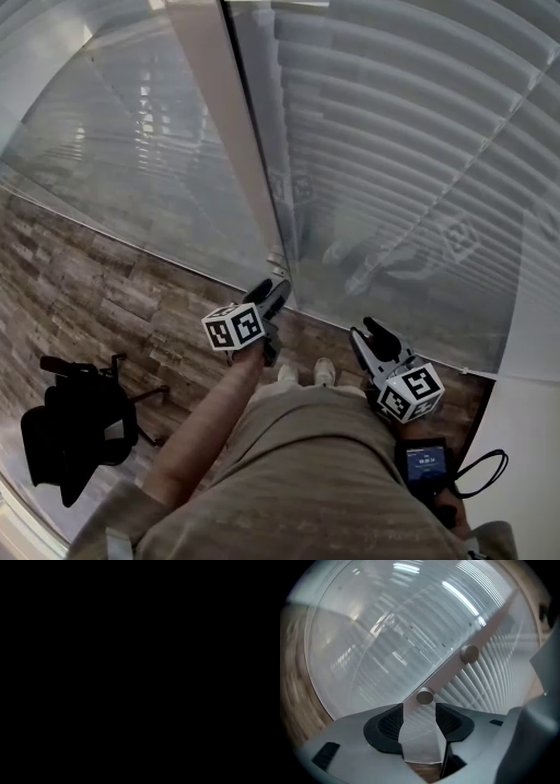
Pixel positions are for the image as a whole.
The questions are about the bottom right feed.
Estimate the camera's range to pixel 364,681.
Around 14.2 cm.
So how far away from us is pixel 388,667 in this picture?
Depth: 13.6 cm.
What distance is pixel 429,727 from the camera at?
18.3 cm or so.
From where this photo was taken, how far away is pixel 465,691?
Somewhere near 15.8 cm.
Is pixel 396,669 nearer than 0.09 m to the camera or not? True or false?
false
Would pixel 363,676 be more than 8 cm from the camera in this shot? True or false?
true
